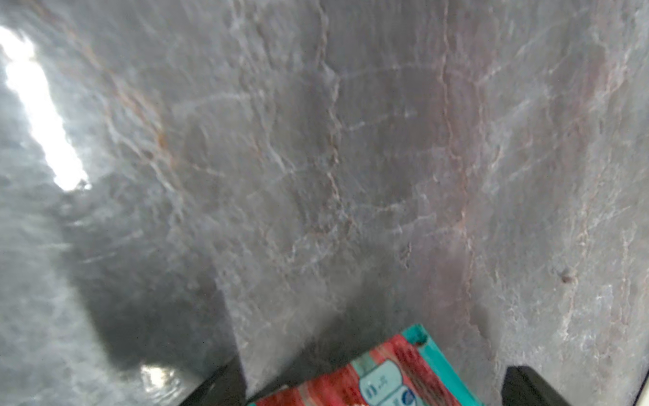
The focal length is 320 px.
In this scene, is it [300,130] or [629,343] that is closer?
[300,130]

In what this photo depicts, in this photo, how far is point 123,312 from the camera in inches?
3.19

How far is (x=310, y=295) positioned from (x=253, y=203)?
3.1cm

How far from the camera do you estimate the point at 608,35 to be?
0.091 metres

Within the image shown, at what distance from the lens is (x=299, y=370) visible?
10.2 centimetres

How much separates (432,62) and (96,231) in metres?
0.084

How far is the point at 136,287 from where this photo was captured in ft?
0.261

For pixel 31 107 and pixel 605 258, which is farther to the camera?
pixel 605 258

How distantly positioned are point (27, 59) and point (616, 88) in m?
0.157

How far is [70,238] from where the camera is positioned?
0.073 meters

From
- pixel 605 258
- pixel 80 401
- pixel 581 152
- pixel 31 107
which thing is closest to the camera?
pixel 31 107

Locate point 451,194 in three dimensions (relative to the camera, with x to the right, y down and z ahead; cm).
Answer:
(4.0, -0.3, 9.6)

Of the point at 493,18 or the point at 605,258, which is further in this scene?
the point at 605,258

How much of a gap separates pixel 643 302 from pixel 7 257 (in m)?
0.272

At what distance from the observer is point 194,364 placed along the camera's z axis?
91mm

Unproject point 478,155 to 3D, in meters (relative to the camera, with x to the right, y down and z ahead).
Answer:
(0.048, -0.014, 0.094)

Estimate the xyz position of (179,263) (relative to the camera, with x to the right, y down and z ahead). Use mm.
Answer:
(-33, 13, 80)

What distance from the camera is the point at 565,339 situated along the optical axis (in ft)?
0.503

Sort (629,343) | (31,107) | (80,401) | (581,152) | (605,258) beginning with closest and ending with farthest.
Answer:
(31,107) → (80,401) → (581,152) → (605,258) → (629,343)

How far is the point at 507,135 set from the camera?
0.309ft

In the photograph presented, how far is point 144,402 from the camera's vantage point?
0.299ft

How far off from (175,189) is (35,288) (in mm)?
33

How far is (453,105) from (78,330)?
10.5 cm
